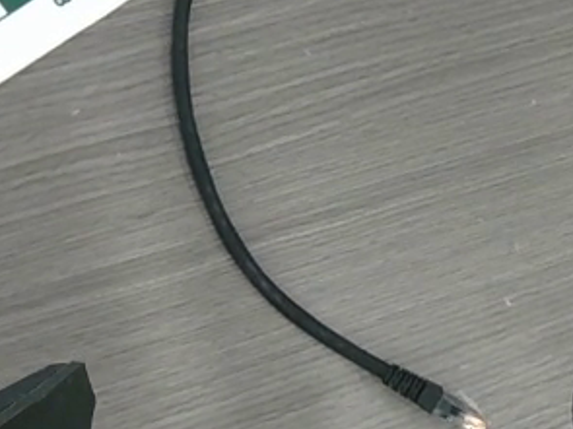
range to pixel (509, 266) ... 0.336 m
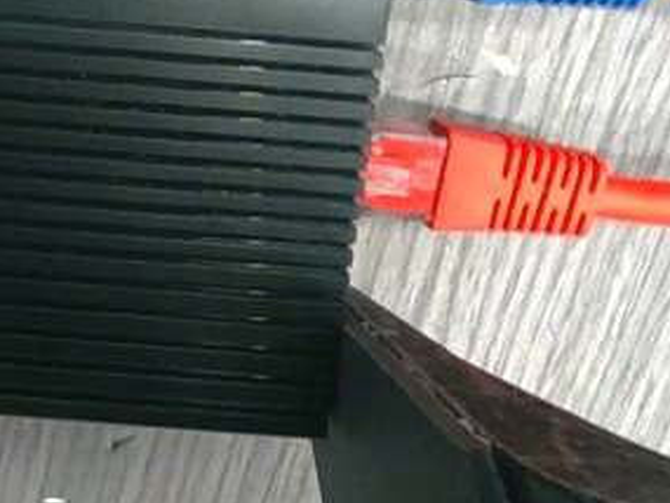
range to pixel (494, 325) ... 0.165 m
